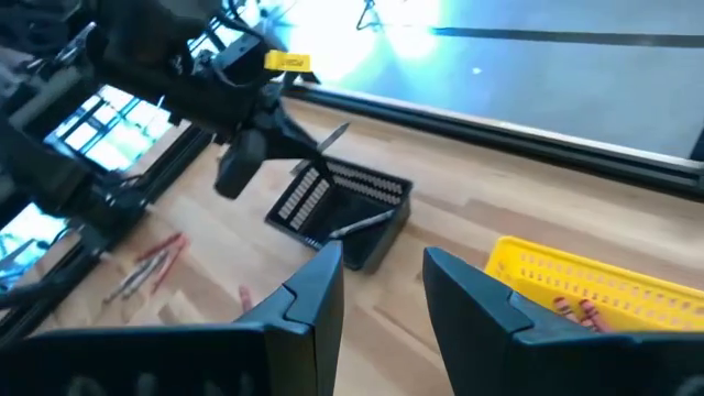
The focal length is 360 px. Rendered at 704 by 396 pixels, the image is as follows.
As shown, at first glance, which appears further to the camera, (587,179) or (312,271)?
(587,179)

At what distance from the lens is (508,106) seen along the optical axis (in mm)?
1571

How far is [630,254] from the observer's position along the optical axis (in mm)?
306

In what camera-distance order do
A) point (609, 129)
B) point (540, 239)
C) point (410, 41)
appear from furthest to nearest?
1. point (410, 41)
2. point (609, 129)
3. point (540, 239)

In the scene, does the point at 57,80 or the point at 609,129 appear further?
the point at 609,129

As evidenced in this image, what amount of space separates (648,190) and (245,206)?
0.495m

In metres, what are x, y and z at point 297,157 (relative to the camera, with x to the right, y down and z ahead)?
(-0.065, -0.043, 0.380)

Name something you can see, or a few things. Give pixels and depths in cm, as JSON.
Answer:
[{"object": "yellow slotted bin", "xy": [595, 279], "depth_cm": 27.2}]

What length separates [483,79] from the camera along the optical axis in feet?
5.649

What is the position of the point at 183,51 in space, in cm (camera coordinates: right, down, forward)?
(-13.3, -11.1, 26.7)

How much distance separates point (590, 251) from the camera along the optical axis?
1.053 feet

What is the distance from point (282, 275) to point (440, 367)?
0.219m

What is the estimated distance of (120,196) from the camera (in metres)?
0.632

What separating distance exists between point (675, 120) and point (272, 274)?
4.900 ft

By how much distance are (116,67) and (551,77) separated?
171.2cm

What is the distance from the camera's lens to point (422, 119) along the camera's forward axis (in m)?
0.486

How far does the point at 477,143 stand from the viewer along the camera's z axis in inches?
17.20

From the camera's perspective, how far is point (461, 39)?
197.5 centimetres
